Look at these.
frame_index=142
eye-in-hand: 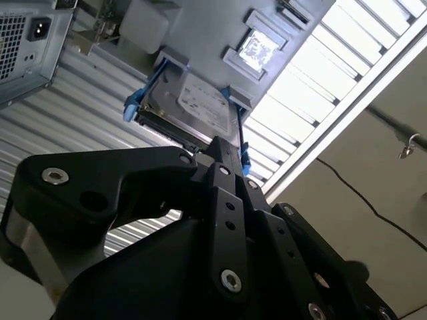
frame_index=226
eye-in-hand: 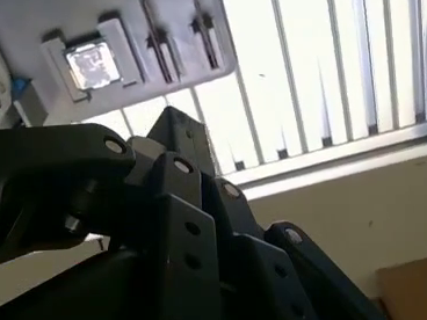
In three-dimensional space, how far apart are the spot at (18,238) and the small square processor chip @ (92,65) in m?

0.270

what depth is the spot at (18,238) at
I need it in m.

0.093

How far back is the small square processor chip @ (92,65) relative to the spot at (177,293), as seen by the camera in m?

0.270

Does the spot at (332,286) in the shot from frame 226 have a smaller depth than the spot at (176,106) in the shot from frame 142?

Yep

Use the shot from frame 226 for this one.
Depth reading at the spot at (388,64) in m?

0.384

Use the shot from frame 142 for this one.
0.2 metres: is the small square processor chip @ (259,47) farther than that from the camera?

Yep

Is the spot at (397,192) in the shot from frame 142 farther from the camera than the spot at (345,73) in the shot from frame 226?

Yep

